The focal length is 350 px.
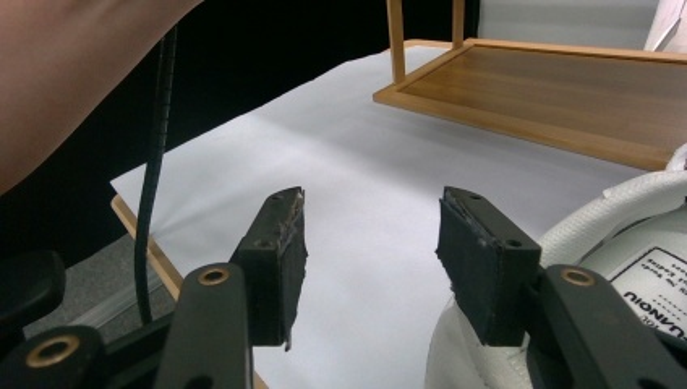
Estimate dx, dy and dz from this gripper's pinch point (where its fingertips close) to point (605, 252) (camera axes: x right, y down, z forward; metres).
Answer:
(0.101, 0.016, 0.034)

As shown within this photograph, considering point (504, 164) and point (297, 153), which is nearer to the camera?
point (504, 164)

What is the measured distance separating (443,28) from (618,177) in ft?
5.107

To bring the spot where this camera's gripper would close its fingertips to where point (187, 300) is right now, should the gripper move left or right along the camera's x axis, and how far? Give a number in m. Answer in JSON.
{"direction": "left", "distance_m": 0.037}

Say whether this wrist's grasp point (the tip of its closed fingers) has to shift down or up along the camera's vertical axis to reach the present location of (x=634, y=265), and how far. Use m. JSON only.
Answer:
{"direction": "down", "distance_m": 0.019}

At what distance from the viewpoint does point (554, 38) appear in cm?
157.5

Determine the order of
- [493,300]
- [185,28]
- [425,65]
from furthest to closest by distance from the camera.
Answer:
[185,28], [425,65], [493,300]

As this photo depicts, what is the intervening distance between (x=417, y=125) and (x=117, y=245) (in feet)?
4.145

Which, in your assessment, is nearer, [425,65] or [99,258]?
[425,65]

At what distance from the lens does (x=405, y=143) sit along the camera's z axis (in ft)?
1.192

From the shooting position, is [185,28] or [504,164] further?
[185,28]

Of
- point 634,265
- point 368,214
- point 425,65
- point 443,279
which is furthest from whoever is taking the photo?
point 425,65

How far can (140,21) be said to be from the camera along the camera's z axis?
19.5cm

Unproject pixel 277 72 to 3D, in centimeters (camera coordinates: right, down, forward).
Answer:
(-21.8, -42.0, 119.6)

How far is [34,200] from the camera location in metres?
0.947

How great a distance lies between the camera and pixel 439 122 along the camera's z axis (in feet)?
1.256

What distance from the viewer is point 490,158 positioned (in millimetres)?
318

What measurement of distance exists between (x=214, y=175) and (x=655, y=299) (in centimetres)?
36.5

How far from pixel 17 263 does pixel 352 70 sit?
473 millimetres

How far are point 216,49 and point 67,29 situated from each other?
37.58 inches

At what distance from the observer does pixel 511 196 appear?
27.5cm

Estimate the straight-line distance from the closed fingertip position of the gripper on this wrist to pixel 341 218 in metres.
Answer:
0.181

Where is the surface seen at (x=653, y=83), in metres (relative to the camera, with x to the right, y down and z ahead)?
(0.317, -0.114, 0.355)

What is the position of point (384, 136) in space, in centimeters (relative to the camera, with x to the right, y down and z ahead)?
(4.6, -6.3, 38.0)

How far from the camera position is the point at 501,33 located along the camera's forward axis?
5.639 feet

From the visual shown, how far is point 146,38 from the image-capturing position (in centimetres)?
20.3

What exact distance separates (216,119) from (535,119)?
100.3cm
